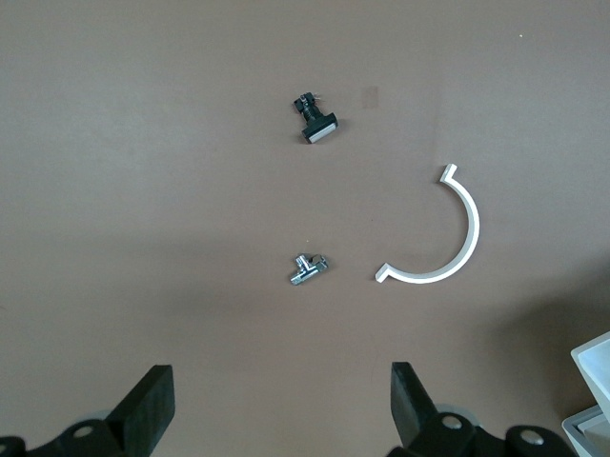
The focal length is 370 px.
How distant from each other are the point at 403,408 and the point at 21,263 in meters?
0.682

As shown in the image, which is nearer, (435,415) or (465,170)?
(435,415)

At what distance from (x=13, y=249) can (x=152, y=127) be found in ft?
1.017

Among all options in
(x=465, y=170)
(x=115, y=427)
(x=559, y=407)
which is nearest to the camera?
(x=115, y=427)

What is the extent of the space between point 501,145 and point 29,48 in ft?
2.309

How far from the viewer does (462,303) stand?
54.9 cm

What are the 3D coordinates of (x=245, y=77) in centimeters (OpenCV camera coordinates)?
(-9.0, -22.3, 52.8)

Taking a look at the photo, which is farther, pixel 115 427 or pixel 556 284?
pixel 556 284

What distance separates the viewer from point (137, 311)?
1.940ft

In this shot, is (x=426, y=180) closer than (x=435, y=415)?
No

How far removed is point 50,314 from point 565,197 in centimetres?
81.6

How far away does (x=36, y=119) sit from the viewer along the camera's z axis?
1.838 feet

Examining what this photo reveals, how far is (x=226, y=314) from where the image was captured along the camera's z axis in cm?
58.1

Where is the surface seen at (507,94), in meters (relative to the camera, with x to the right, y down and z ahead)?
(0.274, -0.190, 0.504)

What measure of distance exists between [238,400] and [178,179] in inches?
14.41

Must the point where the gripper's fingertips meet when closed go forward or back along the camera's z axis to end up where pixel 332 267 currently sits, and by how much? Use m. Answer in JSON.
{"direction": "forward", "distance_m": 0.392}

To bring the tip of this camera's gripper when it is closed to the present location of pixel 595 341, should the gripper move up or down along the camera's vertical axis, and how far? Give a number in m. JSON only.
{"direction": "down", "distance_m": 0.056}

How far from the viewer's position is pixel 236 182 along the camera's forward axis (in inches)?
21.66

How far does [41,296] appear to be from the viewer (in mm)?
601

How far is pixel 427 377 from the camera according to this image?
22.41 inches

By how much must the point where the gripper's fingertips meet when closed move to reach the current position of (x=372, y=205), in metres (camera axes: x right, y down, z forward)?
(0.104, -0.102, 0.375)

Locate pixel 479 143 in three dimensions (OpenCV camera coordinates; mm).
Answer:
(241, -126, 515)

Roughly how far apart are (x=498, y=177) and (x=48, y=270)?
71.0 cm

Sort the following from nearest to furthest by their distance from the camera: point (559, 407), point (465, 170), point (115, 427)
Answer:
point (115, 427) → point (465, 170) → point (559, 407)

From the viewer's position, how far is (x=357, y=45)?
51.0 cm

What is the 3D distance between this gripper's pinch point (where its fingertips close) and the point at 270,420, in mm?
502

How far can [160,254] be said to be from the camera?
1.887ft
